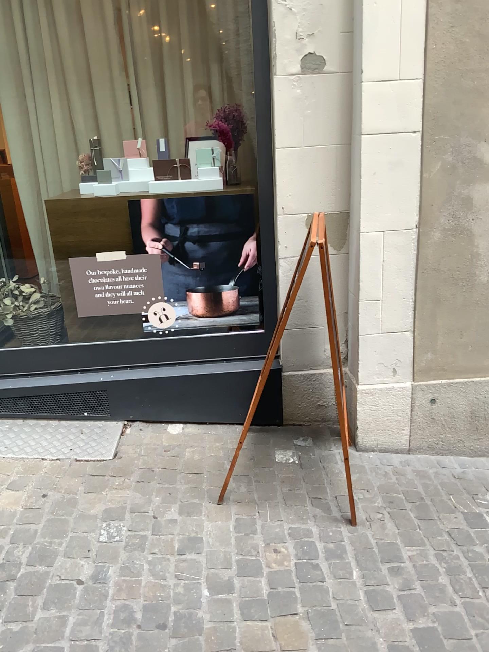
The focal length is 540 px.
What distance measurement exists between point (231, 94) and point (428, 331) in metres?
1.58

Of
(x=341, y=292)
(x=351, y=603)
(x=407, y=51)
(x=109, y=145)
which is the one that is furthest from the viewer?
(x=109, y=145)

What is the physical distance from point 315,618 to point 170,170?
213 centimetres

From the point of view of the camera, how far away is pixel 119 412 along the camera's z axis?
2779mm

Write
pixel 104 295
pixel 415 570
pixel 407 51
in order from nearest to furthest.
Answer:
pixel 415 570 → pixel 407 51 → pixel 104 295

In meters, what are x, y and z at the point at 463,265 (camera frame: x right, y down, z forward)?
(0.98, -0.24, 2.41)

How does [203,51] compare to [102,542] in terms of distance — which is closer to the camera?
[102,542]

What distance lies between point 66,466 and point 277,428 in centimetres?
106

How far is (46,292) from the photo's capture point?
3.22m

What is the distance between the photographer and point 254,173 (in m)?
2.53

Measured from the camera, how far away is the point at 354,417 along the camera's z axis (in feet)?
8.62

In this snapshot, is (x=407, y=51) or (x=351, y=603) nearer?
(x=351, y=603)

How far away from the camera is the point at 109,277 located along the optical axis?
2639 mm

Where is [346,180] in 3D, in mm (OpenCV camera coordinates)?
(471, -631, 2475)

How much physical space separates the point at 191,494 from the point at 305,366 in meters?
0.86

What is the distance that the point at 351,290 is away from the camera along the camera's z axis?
8.11 ft

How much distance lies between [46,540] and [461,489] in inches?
69.9

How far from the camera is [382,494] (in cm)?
239

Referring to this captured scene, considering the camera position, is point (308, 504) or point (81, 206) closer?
point (308, 504)

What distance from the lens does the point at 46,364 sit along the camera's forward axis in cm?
274

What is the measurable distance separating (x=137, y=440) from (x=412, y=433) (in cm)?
136

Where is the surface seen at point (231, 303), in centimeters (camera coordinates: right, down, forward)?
(-6, -8, 272)

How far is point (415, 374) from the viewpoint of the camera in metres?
2.60
